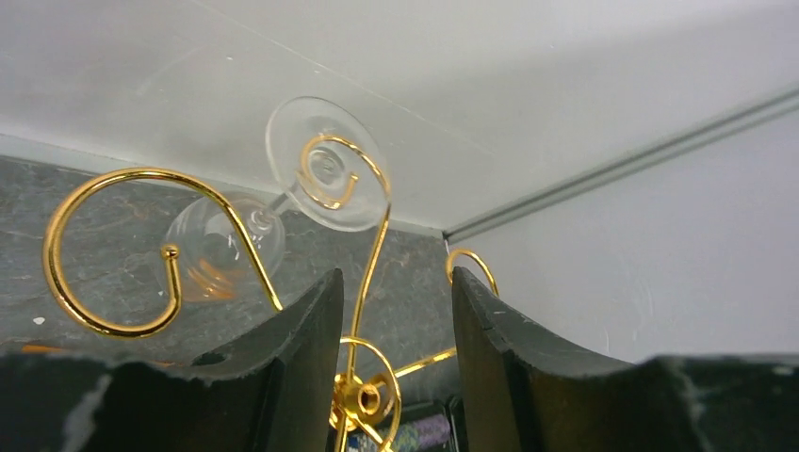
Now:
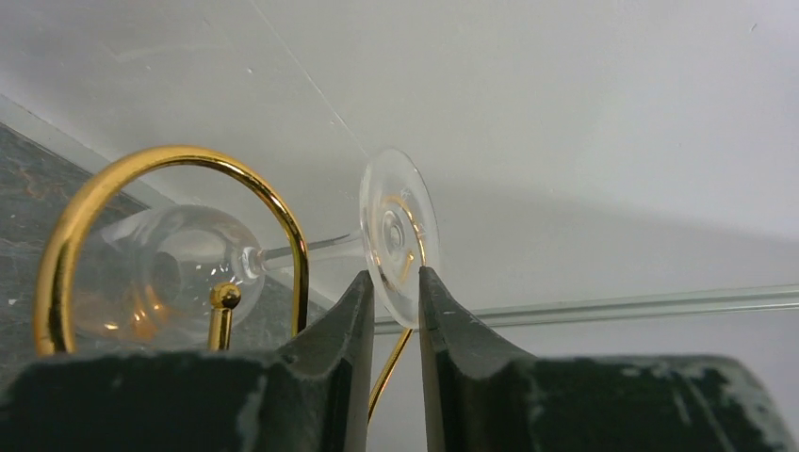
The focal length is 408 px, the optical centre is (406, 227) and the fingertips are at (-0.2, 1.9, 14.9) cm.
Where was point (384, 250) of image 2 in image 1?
[319, 184]
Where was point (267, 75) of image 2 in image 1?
[243, 56]
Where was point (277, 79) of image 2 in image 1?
[253, 55]
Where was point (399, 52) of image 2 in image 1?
out of view
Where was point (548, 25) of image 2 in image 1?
out of view
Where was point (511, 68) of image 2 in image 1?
out of view
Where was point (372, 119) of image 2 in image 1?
[346, 54]
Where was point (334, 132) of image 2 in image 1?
[323, 78]
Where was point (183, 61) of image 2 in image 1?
[180, 73]
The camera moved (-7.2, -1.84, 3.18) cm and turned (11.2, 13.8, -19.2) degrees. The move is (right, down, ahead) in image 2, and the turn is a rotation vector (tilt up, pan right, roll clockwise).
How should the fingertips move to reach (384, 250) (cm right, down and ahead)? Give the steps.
In image 1: (319, 184)
Lens distortion: small
Corrected for the turn = (319, 184) rotated by (-11.2, -13.8, 19.2) degrees = (219, 217)
Disparity in x = 219 - 384 = -165 px
Pixels from centre = 219 - 406 = -187 px
Depth = (focal length * move right - pixels from centre * move ahead) / disparity = (408 * (-7.2) - (-187) * 3.18) / (-165) = (-2937.6 - (-594.66)) / (-165) = -2342.94 / (-165) = 14.2 cm
Right of the camera = (x - centre x) * depth / focal length = (384 - 406) * 14.2 / 408 = -0.8 cm
Down from the camera = (y - centre y) * depth / focal length = (250 - 227) * 14.2 / 408 = 0.8 cm
From the fingertips = (right, down, depth) - fingertips = (-0.8, 0.8, 14.2) - (-0.2, 1.9, 14.9) = (-0.6, -1.1, -0.7) cm
Would closing now pinch that exact spot? maybe
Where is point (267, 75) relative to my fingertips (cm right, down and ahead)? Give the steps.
In image 1: (243, 56)
Lens distortion: small
Corrected for the turn = (243, 56) rotated by (-11.2, -13.8, 19.2) degrees = (193, 68)
Disparity in x = 193 - 267 = -74 px
Pixels from centre = 193 - 406 = -213 px
Depth = (focal length * move right - pixels from centre * move ahead) / disparity = (408 * (-7.2) - (-213) * 3.18) / (-74) = (-2937.6 - (-677.34)) / (-74) = -2260.26 / (-74) = 30.5 cm
Right of the camera = (x - centre x) * depth / focal length = (267 - 406) * 30.5 / 408 = -10.4 cm
Down from the camera = (y - centre y) * depth / focal length = (75 - 227) * 30.5 / 408 = -11.4 cm
From the fingertips = (right, down, depth) - fingertips = (-10.4, -11.4, 30.5) - (-0.2, 1.9, 14.9) = (-10.2, -13.3, 15.6) cm
Would closing now pinch that exact spot? no
